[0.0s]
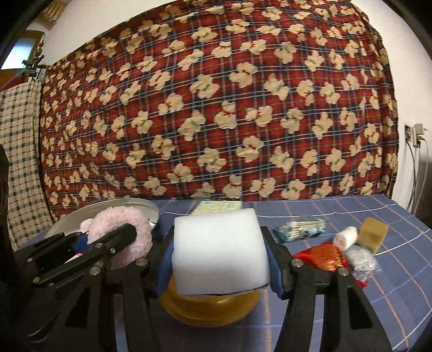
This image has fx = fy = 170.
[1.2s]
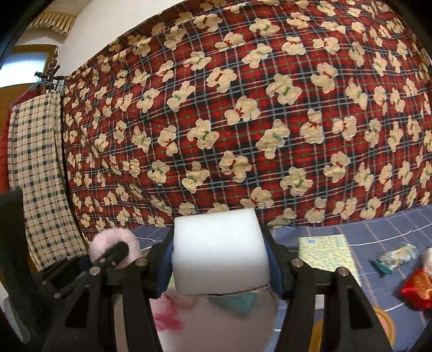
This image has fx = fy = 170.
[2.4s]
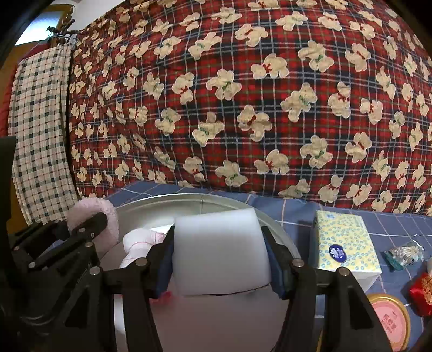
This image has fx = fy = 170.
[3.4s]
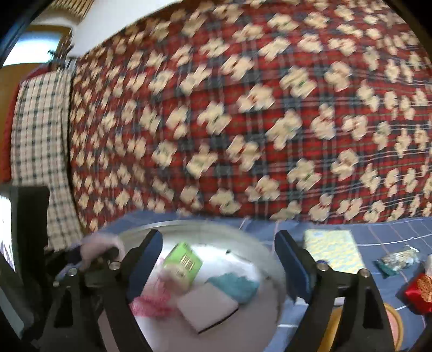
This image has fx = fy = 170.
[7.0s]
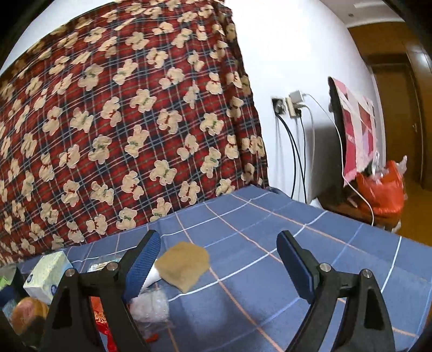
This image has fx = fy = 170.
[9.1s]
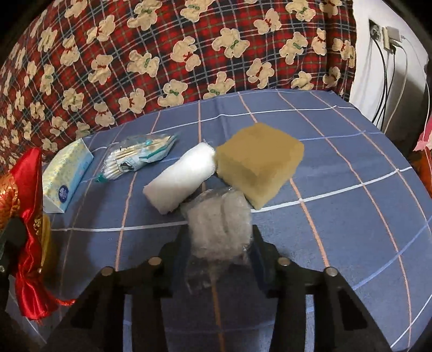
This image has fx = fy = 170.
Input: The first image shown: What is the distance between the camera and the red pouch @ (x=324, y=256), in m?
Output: 0.186 m
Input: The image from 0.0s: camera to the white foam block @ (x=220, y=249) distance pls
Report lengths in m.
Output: 0.095 m
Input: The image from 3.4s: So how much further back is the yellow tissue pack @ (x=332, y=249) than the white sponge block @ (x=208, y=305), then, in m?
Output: 0.033 m
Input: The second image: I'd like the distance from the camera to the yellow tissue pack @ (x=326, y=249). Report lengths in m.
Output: 0.207 m
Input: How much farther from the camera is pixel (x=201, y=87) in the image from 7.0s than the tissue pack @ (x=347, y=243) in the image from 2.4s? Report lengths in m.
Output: 0.288 m
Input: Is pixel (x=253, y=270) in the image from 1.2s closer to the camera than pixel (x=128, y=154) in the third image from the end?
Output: yes
